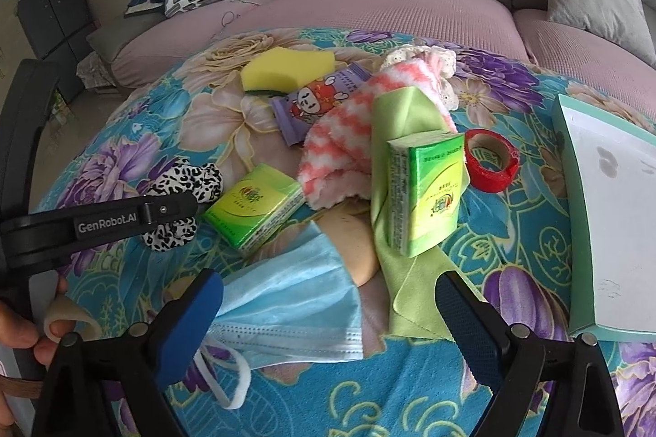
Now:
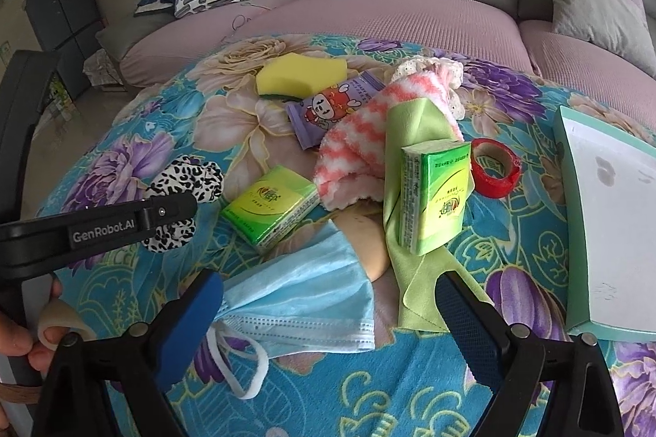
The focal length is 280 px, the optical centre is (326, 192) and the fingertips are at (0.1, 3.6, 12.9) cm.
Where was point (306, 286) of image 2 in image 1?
[287, 294]
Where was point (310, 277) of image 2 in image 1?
[290, 284]
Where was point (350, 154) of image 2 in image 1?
[335, 150]
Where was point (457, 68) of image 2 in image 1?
[449, 56]
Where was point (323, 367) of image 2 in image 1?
[310, 377]
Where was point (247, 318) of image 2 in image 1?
[228, 327]
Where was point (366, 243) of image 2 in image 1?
[353, 244]
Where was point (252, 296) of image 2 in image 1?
[231, 304]
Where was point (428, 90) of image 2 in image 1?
[416, 79]
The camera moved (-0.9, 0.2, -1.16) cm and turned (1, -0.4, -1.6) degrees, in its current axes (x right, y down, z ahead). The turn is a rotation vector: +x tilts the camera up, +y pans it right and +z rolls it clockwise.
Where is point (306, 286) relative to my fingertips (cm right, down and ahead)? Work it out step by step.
Same point in image 1: (287, 294)
Lens distortion: too large to triangulate
Depth by eye: about 13.8 cm
Right of the camera: about -1.0 cm
Down from the camera: about 4.8 cm
Offset = (right, down, depth) - fingertips = (-1.0, 4.8, 13.8) - (0.1, 3.6, 12.9) = (-1.1, 1.2, 0.9) cm
Between the fingers? maybe
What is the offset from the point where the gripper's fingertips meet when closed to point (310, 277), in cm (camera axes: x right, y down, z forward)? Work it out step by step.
Same point in image 1: (290, 284)
Lens distortion: small
Without the rotation = (290, 284) rotated by (-1, 0.4, 1.6) degrees = (289, 288)
Parallax in x = 289 - 310 = -21 px
Pixels from centre = 289 - 326 = -37 px
Depth = (focal length * move right - pixels from centre * move ahead) / parallax = (280 * (-0.9) - (-37) * (-1.16)) / (-21) = (-252 - 42.92) / (-21) = -294.92 / (-21) = 14.0 cm
Right of the camera: about -0.9 cm
Down from the camera: about 4.4 cm
Offset = (right, down, depth) - fingertips = (-0.9, 4.4, 14.0) - (0.1, 3.6, 12.9) = (-1.0, 0.8, 1.1) cm
Between the fingers? maybe
